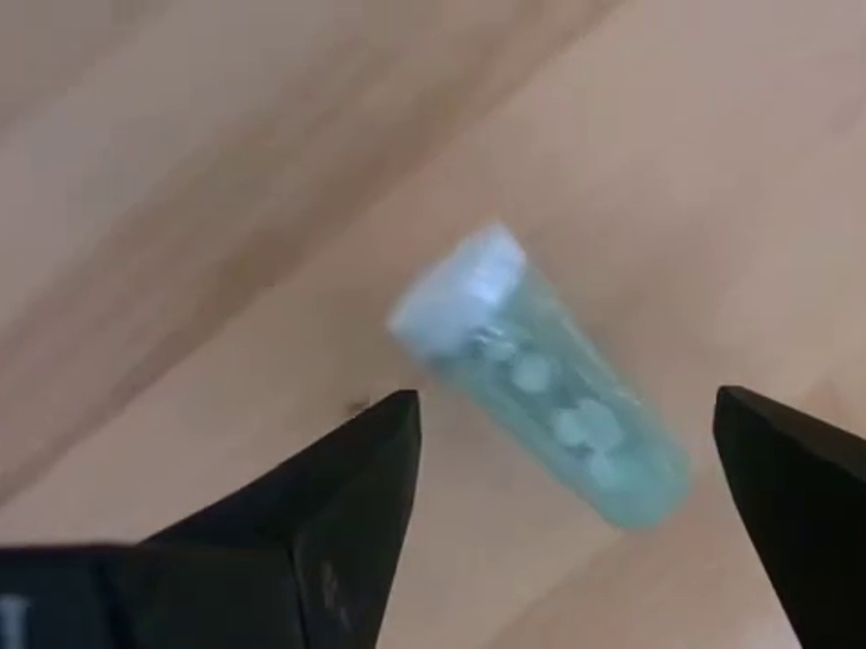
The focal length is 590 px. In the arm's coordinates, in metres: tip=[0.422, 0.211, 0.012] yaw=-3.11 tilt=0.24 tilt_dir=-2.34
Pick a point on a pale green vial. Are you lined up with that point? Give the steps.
Pale green vial: pixel (542, 406)
Where the gripper would land: (552, 402)
Error right in the picture ≈ -0.002 m
Error up in the picture ≈ -0.001 m
Picture right, in the arm's axes = (cos(yaw), sin(yaw)) = (cos(-3.11), sin(-3.11)) = (-1.000, -0.032)
Picture up, in the arm's axes = (-sin(yaw), cos(yaw)) = (0.032, -1.000)
Move = error right * picture right + error up * picture up = -0.002 * (-1.000, -0.032) + (-0.001) * (0.032, -1.000) = (0.002, 0.001) m
Goal = tip + move = (0.422, 0.211) + (0.002, 0.001) = (0.424, 0.212) m
Length of the move = sqrt(0.002^2 + 0.001^2) = 0.002 m
Lined up (within 0.02 m)? 0.002 < 0.02, so yes
